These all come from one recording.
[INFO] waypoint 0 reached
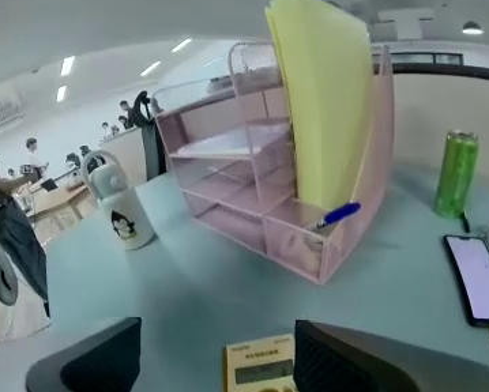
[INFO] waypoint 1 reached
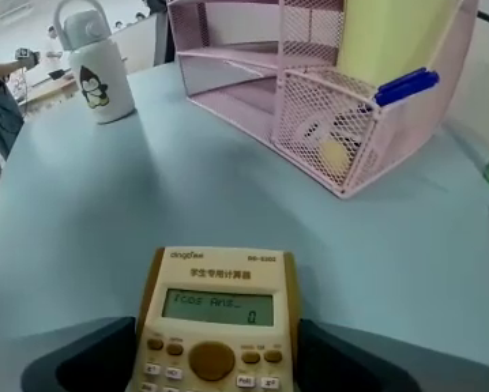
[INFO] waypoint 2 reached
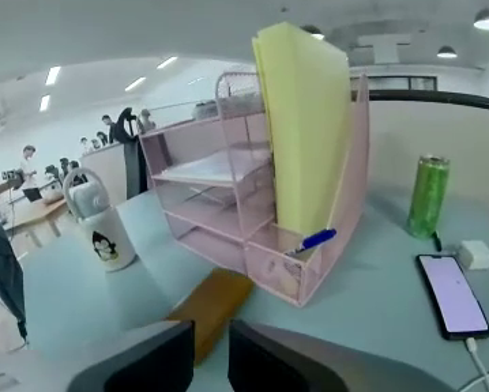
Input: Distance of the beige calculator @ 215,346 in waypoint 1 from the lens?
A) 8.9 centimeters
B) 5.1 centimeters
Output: A
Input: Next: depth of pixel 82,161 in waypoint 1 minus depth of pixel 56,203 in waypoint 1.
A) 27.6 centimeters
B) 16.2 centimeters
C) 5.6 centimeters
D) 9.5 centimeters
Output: C
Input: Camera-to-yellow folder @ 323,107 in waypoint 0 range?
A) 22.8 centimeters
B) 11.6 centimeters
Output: A
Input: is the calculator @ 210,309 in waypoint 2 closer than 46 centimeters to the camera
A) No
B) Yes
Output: B
